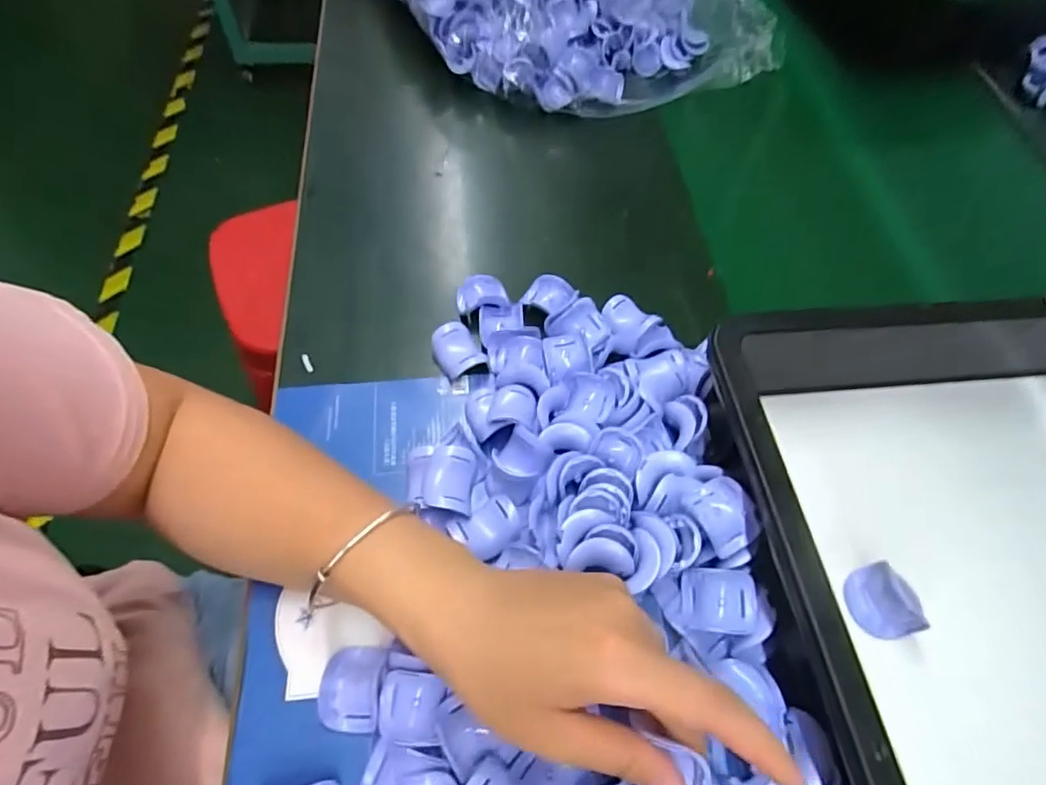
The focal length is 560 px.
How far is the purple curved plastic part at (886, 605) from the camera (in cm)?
30.4
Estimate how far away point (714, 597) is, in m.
0.289
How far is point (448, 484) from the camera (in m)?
0.319
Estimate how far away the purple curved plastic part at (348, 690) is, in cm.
28.2
